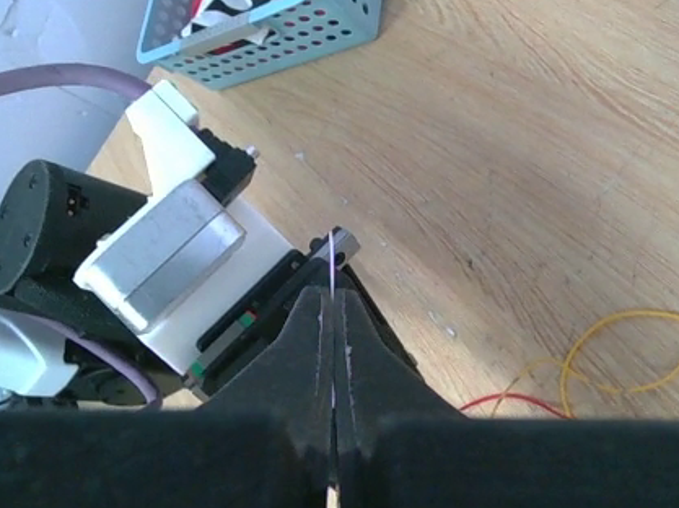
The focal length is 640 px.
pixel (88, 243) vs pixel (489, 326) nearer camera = Pixel (88, 243).
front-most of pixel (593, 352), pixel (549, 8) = Pixel (593, 352).
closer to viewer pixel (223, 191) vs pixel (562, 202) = Pixel (223, 191).
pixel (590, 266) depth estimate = 33.1 cm.
